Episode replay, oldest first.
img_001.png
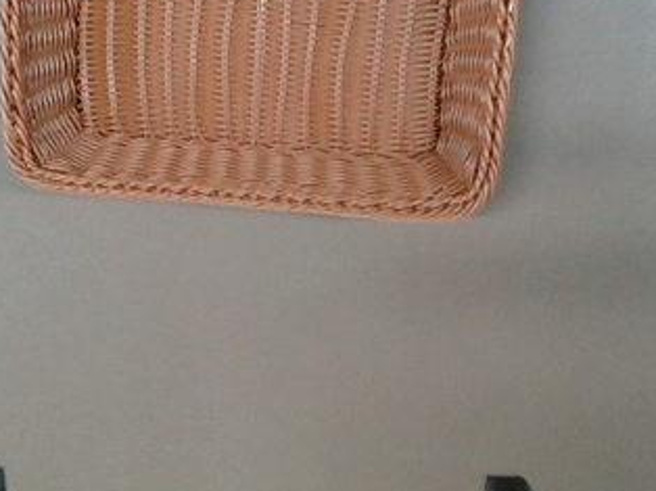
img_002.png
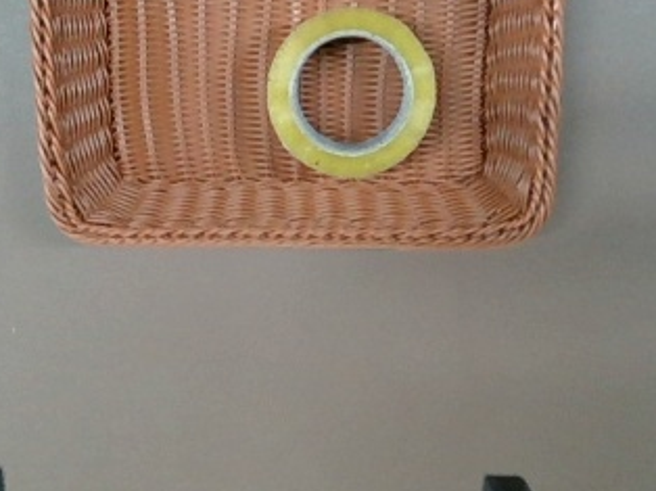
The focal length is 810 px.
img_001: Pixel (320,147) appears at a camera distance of 617 millimeters.
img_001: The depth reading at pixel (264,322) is 654 millimeters.
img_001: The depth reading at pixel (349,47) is 598 millimeters.
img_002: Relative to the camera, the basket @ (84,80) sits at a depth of 561 millimeters.
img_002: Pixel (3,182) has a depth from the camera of 608 millimeters.
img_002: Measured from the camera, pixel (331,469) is 665 millimeters away.
